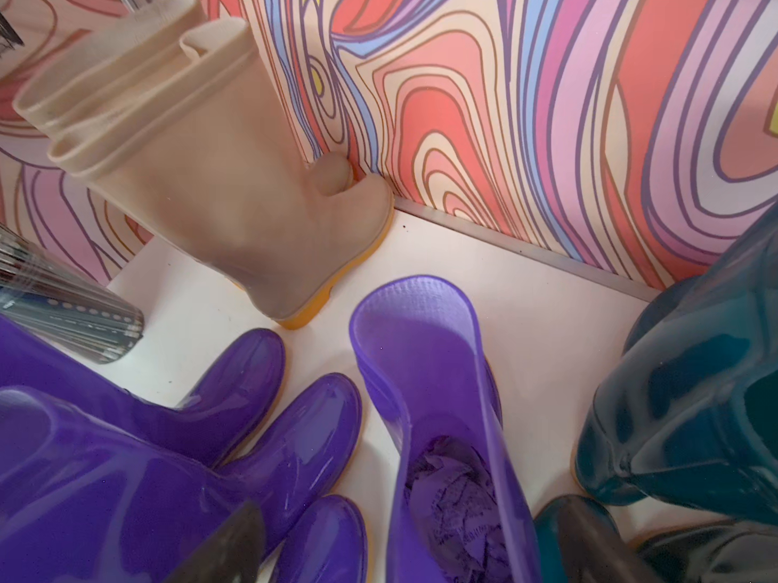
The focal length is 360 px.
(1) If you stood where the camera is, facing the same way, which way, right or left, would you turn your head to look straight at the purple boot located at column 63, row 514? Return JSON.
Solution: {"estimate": "left"}
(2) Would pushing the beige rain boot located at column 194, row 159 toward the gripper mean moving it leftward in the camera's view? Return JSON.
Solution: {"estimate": "no"}
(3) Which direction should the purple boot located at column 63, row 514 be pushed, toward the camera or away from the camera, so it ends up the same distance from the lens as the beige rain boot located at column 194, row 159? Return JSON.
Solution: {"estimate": "away from the camera"}
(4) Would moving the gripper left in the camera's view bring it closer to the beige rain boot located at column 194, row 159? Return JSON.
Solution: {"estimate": "yes"}
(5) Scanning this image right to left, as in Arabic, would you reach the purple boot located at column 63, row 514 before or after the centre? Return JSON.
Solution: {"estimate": "after"}
